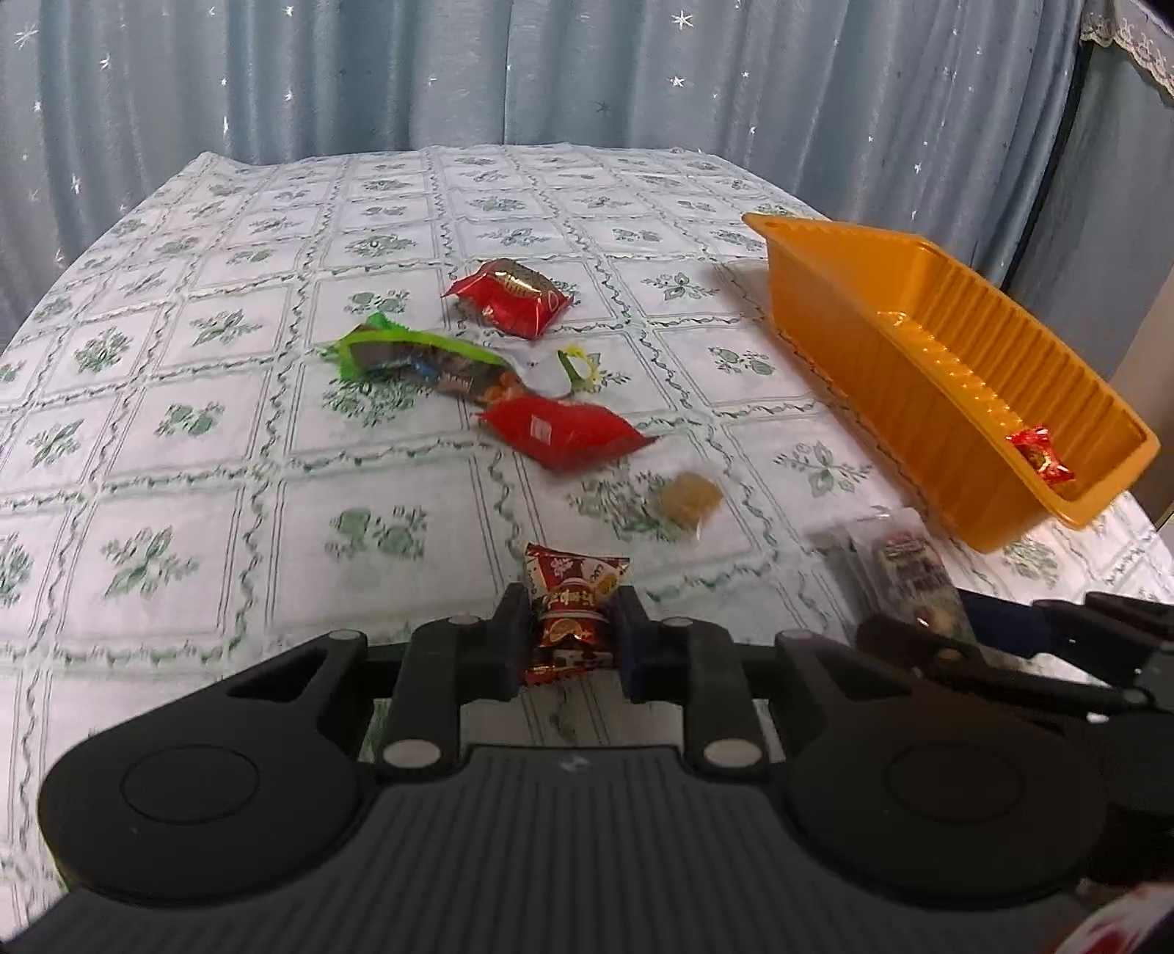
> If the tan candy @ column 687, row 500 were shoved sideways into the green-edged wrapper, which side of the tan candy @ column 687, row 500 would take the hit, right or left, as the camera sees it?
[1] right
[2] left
2
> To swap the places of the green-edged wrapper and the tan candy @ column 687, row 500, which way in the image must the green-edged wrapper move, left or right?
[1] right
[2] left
1
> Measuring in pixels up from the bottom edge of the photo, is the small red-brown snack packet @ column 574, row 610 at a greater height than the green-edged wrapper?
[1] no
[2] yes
1
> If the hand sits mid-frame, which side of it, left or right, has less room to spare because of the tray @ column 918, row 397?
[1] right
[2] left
1
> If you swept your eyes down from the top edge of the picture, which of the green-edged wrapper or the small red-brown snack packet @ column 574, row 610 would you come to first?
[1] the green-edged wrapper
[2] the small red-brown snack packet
1
